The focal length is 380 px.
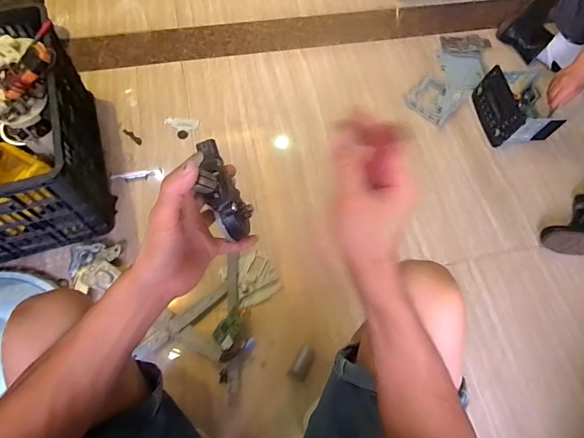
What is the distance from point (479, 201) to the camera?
1047 mm

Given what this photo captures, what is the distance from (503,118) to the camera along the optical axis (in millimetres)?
1070

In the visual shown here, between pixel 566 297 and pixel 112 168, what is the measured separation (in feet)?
3.90

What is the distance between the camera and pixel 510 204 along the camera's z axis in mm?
1045

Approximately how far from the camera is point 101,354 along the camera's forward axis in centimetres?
35.9

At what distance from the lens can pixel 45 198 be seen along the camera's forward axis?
0.79 metres

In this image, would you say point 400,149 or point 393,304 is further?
point 393,304

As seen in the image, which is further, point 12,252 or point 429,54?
point 429,54

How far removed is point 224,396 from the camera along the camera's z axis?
789 millimetres

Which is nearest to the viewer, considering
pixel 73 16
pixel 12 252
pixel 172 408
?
pixel 172 408

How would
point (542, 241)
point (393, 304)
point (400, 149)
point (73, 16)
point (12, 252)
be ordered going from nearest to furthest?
1. point (400, 149)
2. point (393, 304)
3. point (12, 252)
4. point (542, 241)
5. point (73, 16)

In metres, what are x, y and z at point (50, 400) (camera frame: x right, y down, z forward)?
(-0.216, 0.162, 0.343)

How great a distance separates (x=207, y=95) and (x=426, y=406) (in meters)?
1.04

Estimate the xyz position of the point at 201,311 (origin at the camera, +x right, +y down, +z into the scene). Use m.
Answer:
(-0.202, 0.208, 0.857)

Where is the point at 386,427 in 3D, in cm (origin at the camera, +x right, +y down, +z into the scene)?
(9.2, 20.4, 37.4)

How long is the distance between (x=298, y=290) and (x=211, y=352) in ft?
0.77

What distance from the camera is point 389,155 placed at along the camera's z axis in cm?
29.3

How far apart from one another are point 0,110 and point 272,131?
0.63 m

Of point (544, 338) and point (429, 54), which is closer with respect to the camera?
point (544, 338)

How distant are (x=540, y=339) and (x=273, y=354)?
614 mm

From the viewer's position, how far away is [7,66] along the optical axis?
0.80 meters

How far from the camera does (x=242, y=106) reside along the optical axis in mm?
1140

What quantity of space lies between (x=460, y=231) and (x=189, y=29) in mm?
1064
